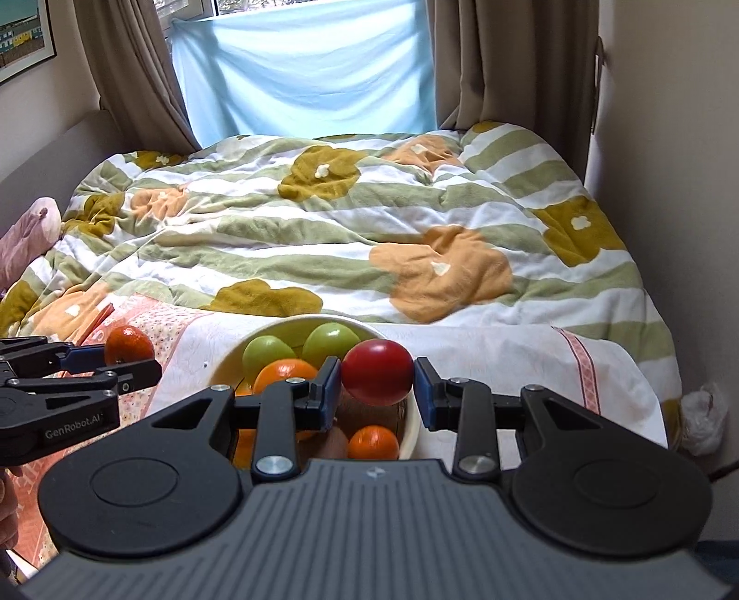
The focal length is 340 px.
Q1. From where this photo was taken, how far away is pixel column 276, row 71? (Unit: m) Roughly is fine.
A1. 1.24 meters from the camera.

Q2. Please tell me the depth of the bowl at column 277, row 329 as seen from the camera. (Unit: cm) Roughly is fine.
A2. Looks like 33 centimeters.

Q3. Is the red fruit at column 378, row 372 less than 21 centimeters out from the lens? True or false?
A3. true

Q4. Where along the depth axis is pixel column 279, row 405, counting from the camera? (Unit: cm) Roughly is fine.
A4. 8 centimeters from the camera.

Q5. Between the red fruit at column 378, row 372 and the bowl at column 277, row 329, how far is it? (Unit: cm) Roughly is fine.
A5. roughly 23 centimeters

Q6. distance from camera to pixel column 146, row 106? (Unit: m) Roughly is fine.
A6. About 1.17 meters from the camera.

